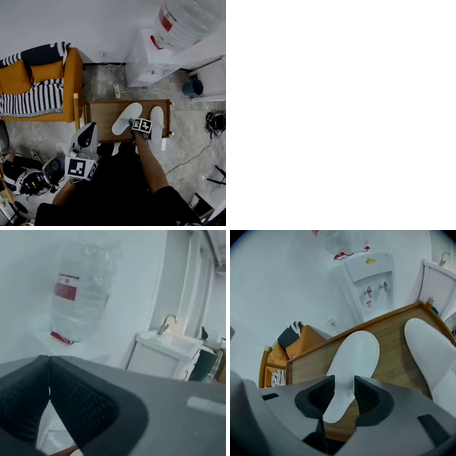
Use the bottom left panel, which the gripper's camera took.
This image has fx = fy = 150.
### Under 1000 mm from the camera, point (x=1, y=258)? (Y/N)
Y

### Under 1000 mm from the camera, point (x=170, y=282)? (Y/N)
N

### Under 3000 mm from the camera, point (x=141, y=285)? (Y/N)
Y

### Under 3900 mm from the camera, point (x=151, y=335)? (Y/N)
Y

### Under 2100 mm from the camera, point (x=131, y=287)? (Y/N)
Y

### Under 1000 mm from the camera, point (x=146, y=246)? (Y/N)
N

